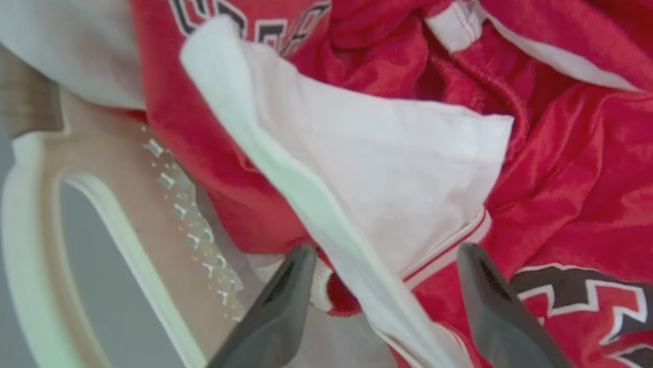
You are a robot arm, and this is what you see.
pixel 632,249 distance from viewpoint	5 inches
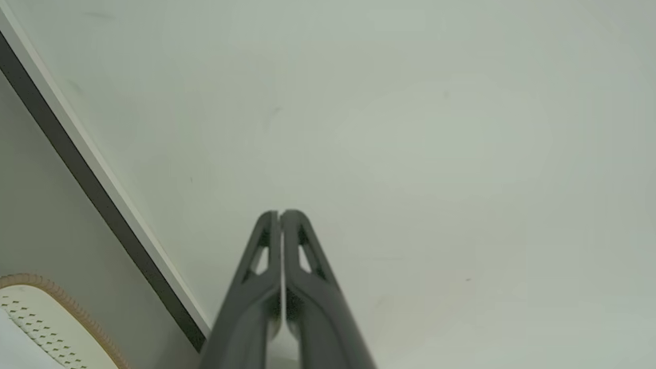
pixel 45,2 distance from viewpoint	19 inches
